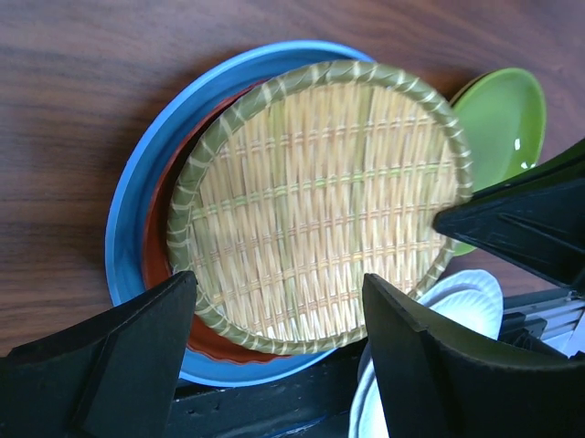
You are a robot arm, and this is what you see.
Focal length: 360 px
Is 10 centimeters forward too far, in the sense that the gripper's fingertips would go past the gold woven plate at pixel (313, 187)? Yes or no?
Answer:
yes
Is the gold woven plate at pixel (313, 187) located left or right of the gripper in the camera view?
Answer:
right
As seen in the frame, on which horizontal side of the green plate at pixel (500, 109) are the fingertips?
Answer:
left
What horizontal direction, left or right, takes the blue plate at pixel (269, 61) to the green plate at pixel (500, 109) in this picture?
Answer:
right
